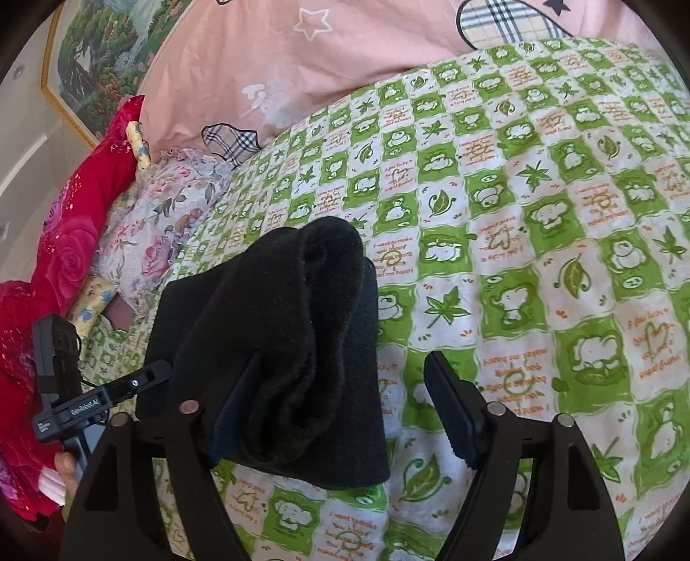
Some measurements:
What's the distance from my viewpoint to the spot at <167, 131> (mm)? Answer in JSON.
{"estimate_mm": 447}

Give the 3D distance separating the spot at <255, 338> and the spot at <243, 147>. Answer in mm. Answer in JSON.
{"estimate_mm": 490}

how far the spot at <514, 430> from the spot at <212, 175>
Answer in mm. Answer in JSON.
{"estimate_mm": 671}

